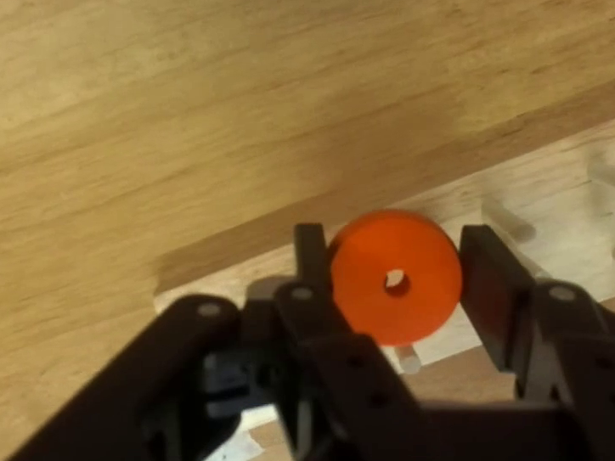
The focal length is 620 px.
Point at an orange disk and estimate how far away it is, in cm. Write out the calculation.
Position in the image: (396, 304)
Edges: (396, 210), (396, 345)
Size in the image = 345 - 210 = 135 px
True size ≈ 3.5 cm
Depth = focal length * true size / size in the image = 620 * 3.5 / 135 = 16.1 cm
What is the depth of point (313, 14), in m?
0.188
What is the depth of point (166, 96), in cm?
19.3
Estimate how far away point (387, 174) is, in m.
0.198
